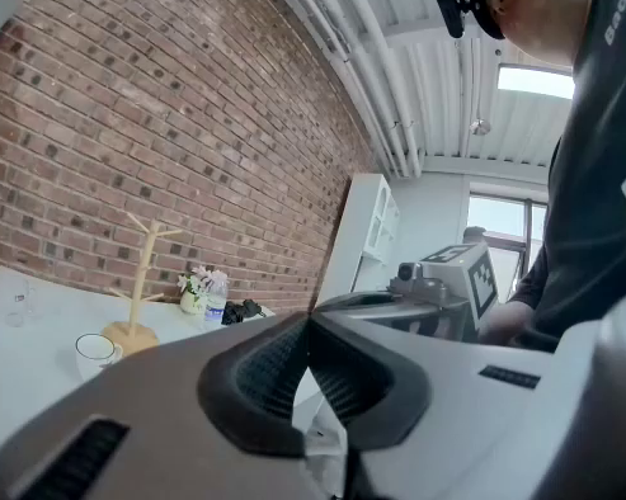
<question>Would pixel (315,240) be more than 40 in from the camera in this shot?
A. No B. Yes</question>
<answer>B</answer>
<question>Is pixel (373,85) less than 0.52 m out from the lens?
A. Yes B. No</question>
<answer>B</answer>
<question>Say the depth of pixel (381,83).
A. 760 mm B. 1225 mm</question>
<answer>B</answer>
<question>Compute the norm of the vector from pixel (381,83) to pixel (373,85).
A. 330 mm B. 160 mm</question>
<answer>B</answer>
